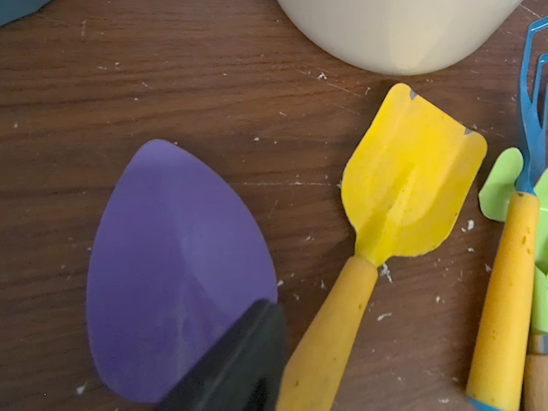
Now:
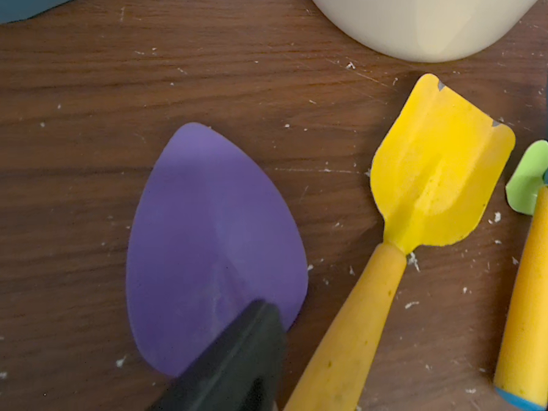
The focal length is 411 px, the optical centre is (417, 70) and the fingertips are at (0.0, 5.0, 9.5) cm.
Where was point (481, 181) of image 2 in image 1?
[453, 190]
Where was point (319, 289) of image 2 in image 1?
[289, 305]
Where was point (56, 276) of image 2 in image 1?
[12, 303]
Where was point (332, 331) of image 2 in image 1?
[301, 348]
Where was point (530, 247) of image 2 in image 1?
[502, 254]
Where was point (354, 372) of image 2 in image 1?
[322, 390]
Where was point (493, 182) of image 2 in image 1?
[465, 190]
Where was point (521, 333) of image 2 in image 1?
[492, 340]
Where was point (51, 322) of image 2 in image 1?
[6, 351]
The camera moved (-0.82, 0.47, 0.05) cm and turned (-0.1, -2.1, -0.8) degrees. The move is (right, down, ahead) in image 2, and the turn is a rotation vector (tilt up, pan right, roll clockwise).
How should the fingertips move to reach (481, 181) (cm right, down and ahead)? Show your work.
Same point in image 1: (453, 190)
Lens distortion: small
With the camera's turn undone = (453, 190) rotated by (0.1, 2.1, 0.8) degrees = (467, 190)
Parallax in x = 467 - 481 = -14 px
Pixels from centre = 467 - 417 = 50 px
Depth = (focal length * move right - pixels from centre * move ahead) / parallax = (411 * (-0.82) - 50 * 0.05) / (-14) = (-337.02 - 2.5) / (-14) = -339.52 / (-14) = 24.3 cm
Right of the camera ≈ 3.7 cm
Down from the camera ≈ 6.1 cm
Offset = (right, down, depth) - fingertips = (3.7, 6.1, 24.3) - (0.0, 5.0, 9.5) = (3.7, 1.1, 14.8) cm
Between the fingers? no
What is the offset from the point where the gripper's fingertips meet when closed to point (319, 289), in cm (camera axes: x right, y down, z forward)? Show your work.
Same point in image 1: (289, 305)
Lens distortion: small
With the camera's turn undone = (289, 305) rotated by (0.1, 2.1, 0.8) degrees = (302, 300)
Parallax in x = 302 - 319 = -17 px
Pixels from centre = 302 - 417 = -115 px
Depth = (focal length * move right - pixels from centre * move ahead) / parallax = (411 * (-0.82) - (-115) * 0.05) / (-17) = (-337.02 - (-5.75)) / (-17) = -331.27 / (-17) = 19.5 cm
Right of the camera ≈ -4.7 cm
Down from the camera ≈ 9.6 cm
Offset = (right, down, depth) - fingertips = (-4.7, 9.6, 19.5) - (0.0, 5.0, 9.5) = (-4.7, 4.6, 10.0) cm
Between the fingers? no
